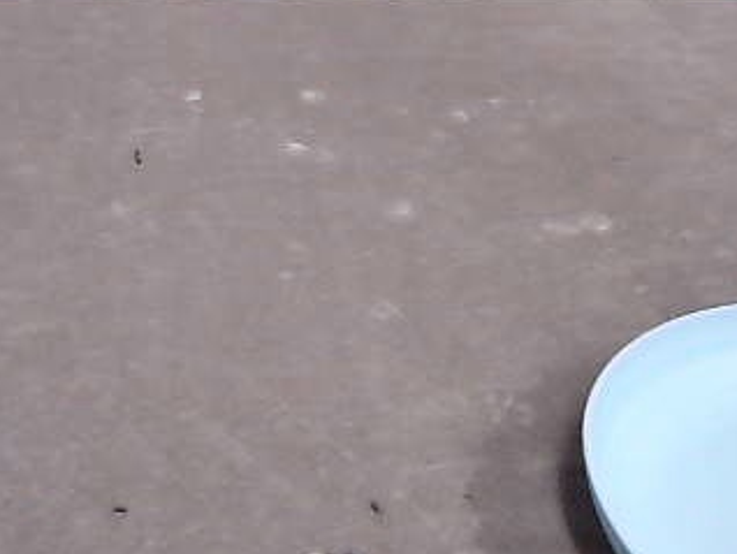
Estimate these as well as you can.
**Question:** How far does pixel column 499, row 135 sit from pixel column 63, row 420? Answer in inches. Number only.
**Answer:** 12.0

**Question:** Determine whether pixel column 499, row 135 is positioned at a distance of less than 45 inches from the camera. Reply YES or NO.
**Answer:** YES

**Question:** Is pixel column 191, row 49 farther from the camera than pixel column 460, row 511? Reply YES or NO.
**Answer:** YES

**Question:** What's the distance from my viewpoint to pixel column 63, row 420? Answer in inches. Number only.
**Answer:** 12.7

